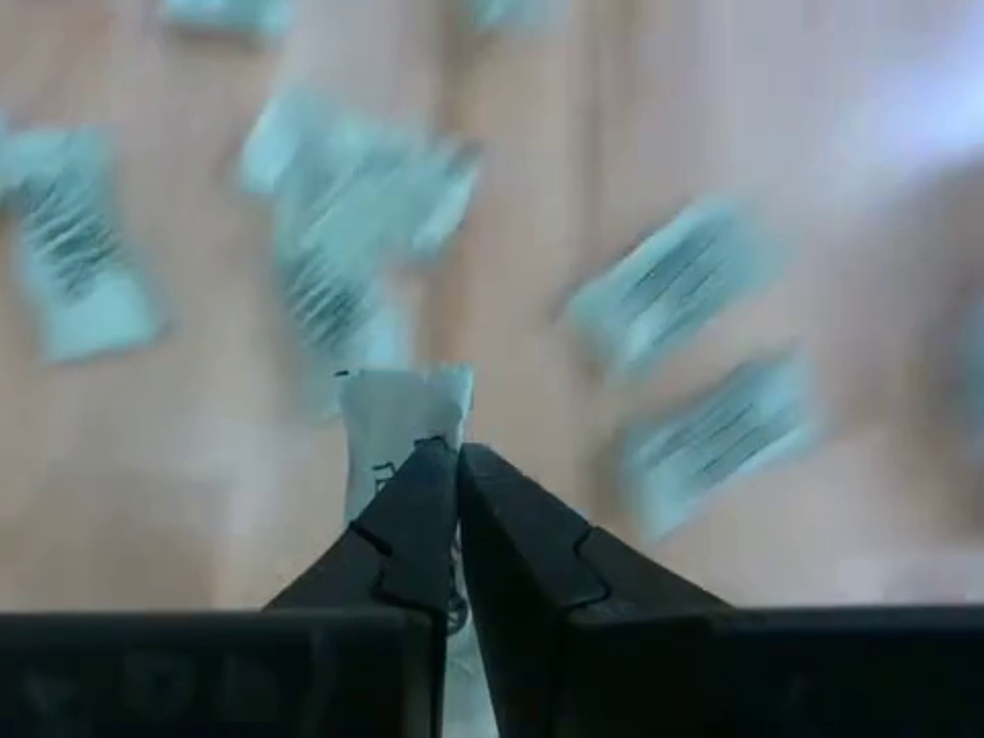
Operator: To pick up the pale green paper sachet at x=751, y=423, how wide is it across?
A. 48 mm
B. 5 mm
C. 22 mm
D. 10 mm
Robot: C
